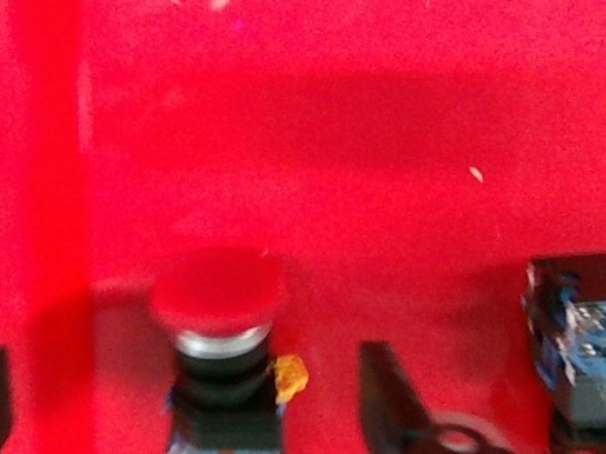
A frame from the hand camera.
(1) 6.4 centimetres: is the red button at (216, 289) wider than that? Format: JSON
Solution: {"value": false}
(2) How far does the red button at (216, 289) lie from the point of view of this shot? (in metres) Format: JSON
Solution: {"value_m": 0.195}
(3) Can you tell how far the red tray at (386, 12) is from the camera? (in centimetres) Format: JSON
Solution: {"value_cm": 17.7}
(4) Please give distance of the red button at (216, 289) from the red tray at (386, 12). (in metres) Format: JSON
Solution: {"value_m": 0.094}
